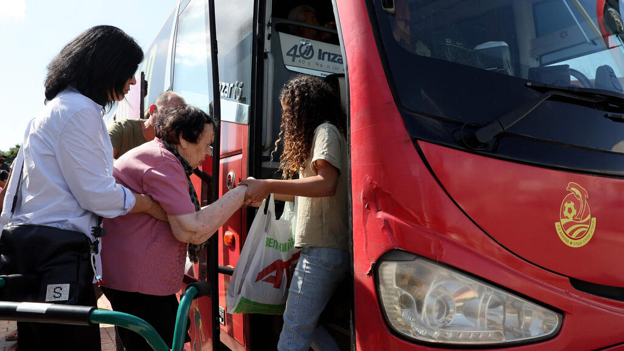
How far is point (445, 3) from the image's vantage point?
1.91 metres

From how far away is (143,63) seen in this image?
5.76 metres

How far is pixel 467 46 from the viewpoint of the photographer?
1.86m

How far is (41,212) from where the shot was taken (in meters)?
1.64

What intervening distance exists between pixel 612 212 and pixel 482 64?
2.32ft

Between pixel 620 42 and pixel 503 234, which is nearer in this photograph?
pixel 503 234

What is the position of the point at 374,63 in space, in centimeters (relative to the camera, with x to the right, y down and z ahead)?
(23, -40, 167)

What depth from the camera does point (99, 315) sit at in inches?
51.8

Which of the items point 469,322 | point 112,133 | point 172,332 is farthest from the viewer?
point 112,133

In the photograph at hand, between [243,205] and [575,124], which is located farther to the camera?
[243,205]

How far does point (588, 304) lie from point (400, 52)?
1062 millimetres

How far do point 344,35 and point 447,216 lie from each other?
810 mm

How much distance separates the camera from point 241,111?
256cm

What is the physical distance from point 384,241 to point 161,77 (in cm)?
341

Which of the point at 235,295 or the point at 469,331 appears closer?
the point at 469,331

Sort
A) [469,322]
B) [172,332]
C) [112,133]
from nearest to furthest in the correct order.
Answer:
[469,322] < [172,332] < [112,133]

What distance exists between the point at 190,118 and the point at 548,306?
158cm

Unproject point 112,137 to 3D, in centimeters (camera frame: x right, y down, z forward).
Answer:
(-151, -29, 351)

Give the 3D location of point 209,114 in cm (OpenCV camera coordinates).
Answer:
(-50, -30, 229)

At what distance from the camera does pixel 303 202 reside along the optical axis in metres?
2.14

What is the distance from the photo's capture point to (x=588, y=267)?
1.56 meters

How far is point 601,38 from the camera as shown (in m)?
2.12

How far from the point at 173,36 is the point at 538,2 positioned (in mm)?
2804
